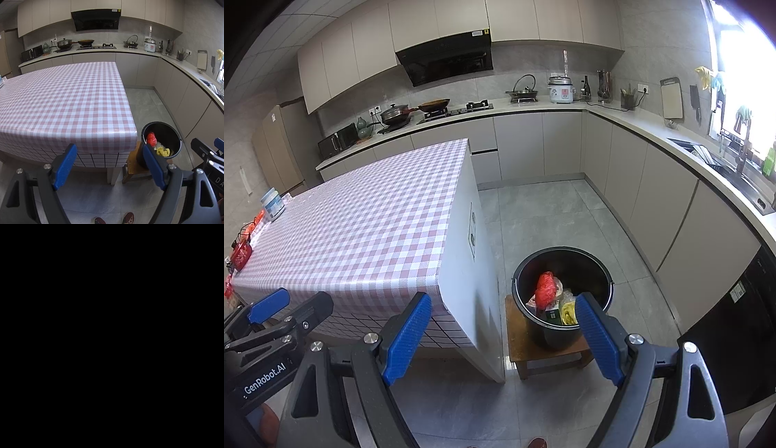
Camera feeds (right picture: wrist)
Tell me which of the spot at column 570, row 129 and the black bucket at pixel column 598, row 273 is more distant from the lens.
The spot at column 570, row 129

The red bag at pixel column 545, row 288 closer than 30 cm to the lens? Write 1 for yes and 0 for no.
0

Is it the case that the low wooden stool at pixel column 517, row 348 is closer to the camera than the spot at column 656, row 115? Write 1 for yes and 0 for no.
1

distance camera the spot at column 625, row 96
About 145.2 cm

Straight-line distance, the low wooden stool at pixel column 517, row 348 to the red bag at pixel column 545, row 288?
About 23.6 cm

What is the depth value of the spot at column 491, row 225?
About 173.1 cm

